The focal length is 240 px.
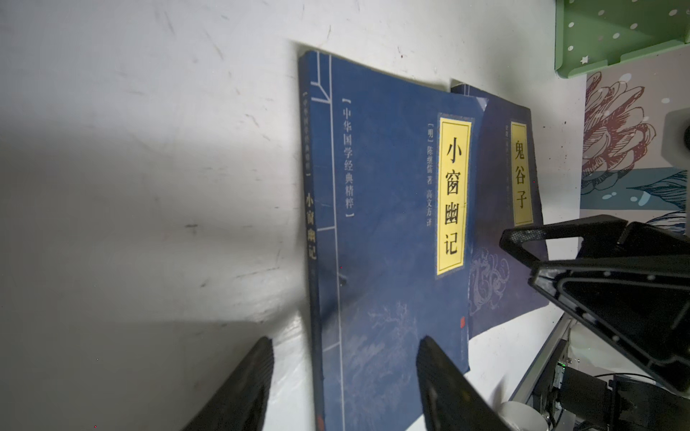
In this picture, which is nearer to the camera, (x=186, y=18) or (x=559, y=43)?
(x=186, y=18)

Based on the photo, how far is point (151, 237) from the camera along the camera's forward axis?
0.071 metres

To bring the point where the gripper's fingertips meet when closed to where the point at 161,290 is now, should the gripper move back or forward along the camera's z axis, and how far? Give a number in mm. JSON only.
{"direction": "back", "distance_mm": 21}

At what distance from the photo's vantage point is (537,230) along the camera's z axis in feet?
0.615

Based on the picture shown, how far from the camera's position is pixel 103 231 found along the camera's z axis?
0.212ft

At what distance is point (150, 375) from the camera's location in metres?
0.073

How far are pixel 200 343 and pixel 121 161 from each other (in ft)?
0.189

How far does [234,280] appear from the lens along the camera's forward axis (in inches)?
3.41

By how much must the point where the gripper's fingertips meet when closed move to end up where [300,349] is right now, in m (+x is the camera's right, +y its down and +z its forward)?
(-0.018, 0.006, 0.012)

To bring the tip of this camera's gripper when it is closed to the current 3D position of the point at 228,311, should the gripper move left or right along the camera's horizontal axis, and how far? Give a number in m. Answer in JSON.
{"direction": "left", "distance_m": 0.040}

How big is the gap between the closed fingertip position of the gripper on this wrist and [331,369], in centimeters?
2.0

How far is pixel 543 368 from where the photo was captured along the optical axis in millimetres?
381

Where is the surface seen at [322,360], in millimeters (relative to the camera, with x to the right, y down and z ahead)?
(-9, 60, 104)

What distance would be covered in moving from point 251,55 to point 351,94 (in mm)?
41

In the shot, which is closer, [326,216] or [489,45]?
[326,216]

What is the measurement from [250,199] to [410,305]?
0.103 m

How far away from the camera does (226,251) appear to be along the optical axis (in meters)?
0.085

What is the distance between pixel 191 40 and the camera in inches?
2.94

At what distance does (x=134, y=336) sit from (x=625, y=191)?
84.7cm

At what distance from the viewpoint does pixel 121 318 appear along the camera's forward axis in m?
0.068

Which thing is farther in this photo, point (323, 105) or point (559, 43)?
point (559, 43)

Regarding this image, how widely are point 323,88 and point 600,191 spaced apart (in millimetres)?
786

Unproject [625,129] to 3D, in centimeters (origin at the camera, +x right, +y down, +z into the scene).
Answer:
(63.1, -16.8, 54.3)

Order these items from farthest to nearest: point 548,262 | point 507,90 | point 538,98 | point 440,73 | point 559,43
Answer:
point 559,43 > point 538,98 > point 507,90 > point 440,73 > point 548,262

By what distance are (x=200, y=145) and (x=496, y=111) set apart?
22.4cm

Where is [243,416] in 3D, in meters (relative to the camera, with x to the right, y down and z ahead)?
(-0.029, 0.055, 0.069)

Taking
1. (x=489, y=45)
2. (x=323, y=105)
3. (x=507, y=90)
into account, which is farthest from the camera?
(x=507, y=90)
